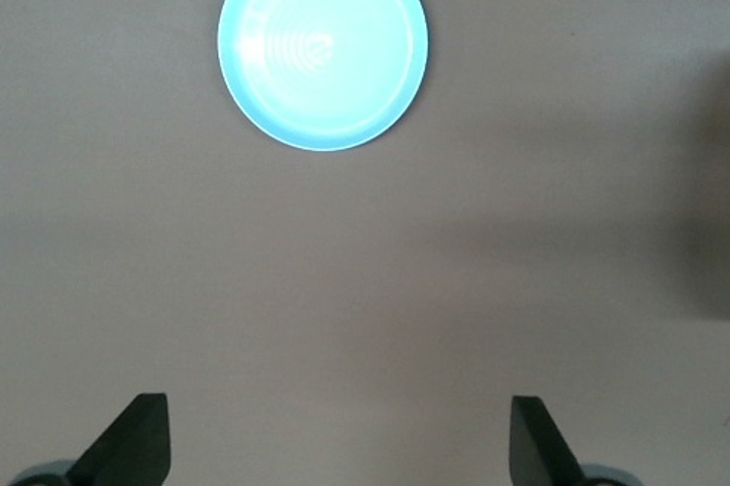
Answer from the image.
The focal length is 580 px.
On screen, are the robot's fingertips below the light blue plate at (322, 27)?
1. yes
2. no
1
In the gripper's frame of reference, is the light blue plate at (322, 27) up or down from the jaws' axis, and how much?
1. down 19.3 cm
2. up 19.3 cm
2
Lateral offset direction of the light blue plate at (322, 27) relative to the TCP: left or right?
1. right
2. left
2
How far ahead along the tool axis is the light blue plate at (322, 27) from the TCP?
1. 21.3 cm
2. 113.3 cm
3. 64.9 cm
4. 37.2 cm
4
